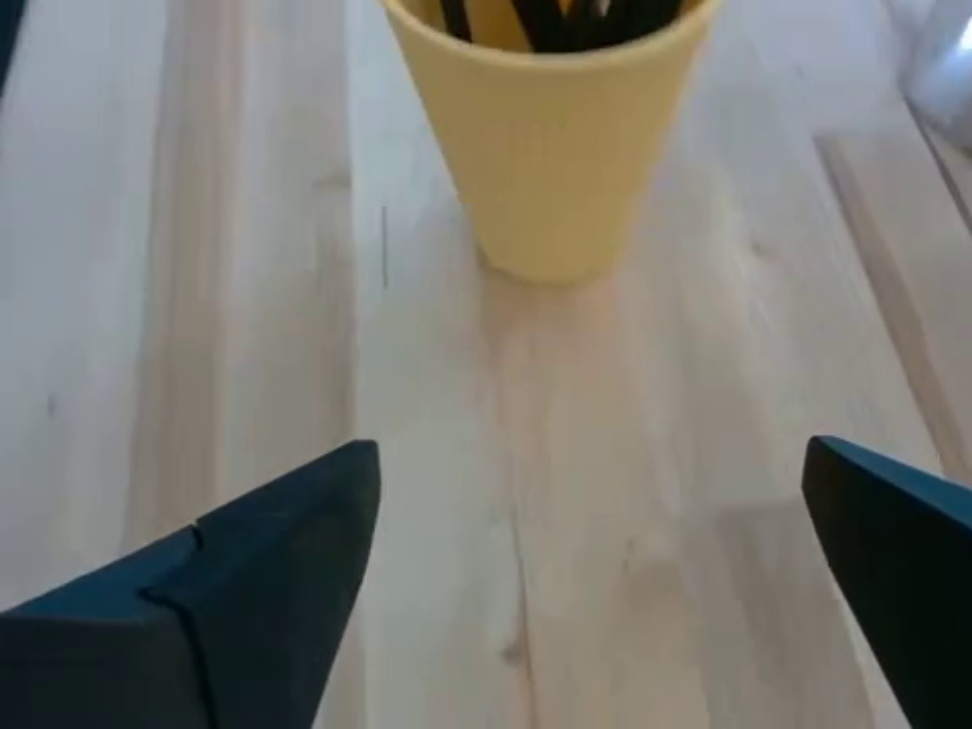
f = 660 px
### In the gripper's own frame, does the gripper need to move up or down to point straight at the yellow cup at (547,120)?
Up.

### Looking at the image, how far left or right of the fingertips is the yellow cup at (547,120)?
0.4 inches to the left.

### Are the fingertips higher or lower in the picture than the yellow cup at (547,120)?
Lower.

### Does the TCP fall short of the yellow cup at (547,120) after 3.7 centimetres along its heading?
Yes.

